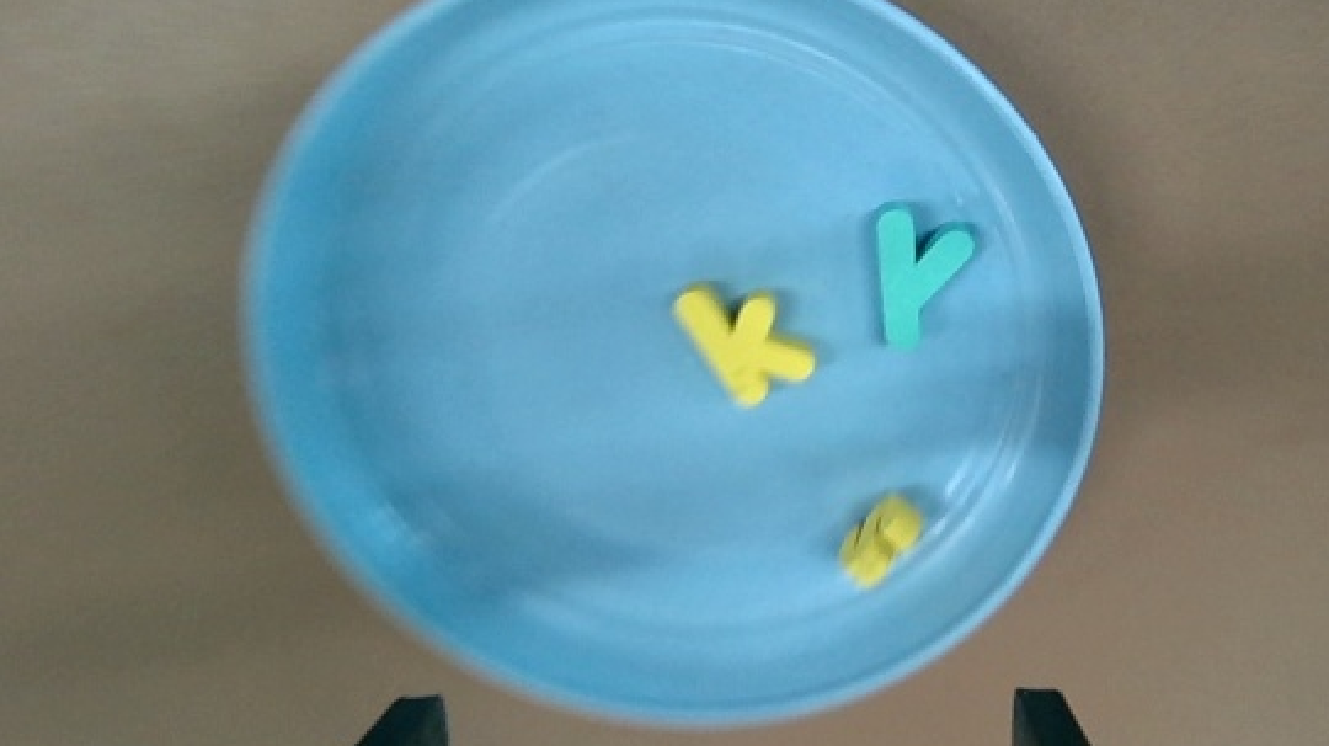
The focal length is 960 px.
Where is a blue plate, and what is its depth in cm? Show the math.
Pixel: (604, 129)
Endpoints: (247, 332), (1101, 332)
Size in the image = 1101 - 247 = 854 px
Real size ≈ 19.5 cm
Distance = focal length * real size / size in the image = 960 * 19.5 / 854 = 21.9 cm
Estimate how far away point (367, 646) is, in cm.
28.3
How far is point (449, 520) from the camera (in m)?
0.252
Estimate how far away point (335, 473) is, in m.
0.237
